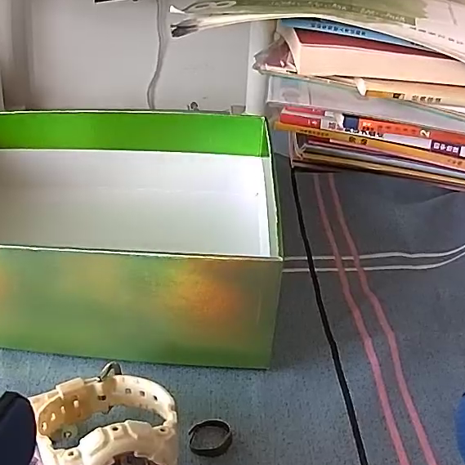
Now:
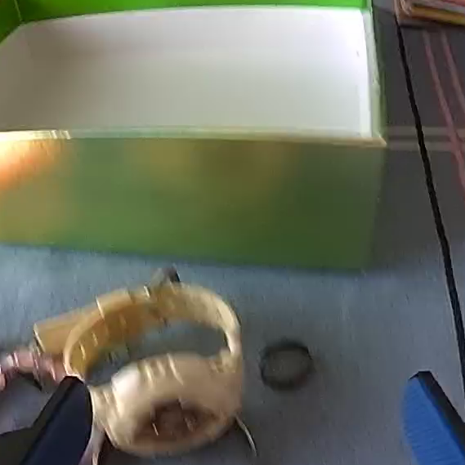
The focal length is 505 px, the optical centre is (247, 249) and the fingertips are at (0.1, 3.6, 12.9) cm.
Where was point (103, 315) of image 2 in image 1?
[60, 395]
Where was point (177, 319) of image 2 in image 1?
[119, 403]
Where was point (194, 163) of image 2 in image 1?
[125, 277]
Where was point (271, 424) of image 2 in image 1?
out of view
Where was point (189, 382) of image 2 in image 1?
[141, 437]
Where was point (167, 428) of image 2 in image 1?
out of view
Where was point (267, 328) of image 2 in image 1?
[192, 411]
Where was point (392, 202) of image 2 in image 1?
[288, 314]
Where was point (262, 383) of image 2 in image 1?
[192, 452]
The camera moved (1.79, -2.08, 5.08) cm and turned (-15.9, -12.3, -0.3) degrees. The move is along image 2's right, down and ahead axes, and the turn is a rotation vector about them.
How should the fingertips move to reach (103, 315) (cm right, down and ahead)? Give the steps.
Same point in image 1: (60, 395)
Lens distortion: too large to triangulate
Depth ~ 18.3 cm
Right of the camera ~ -5.4 cm
Down from the camera ~ 2.5 cm
Offset = (right, down, depth) - fingertips = (-5.4, 2.5, 18.3) - (0.1, 3.6, 12.9) = (-5.5, -1.1, 5.4) cm
Would the fingertips close on that exact spot? no
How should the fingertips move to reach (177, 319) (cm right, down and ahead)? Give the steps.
Same point in image 1: (119, 403)
Lens distortion: too large to triangulate
Depth ~ 19.4 cm
Right of the camera = (x - centre x) * depth / focal length = (177 - 247) * 19.4 / 505 = -2.7 cm
Down from the camera = (y - centre y) * depth / focal length = (319 - 249) * 19.4 / 505 = 2.7 cm
Offset = (right, down, depth) - fingertips = (-2.7, 2.7, 19.4) - (0.1, 3.6, 12.9) = (-2.8, -0.9, 6.5) cm
Would the fingertips close on that exact spot? no
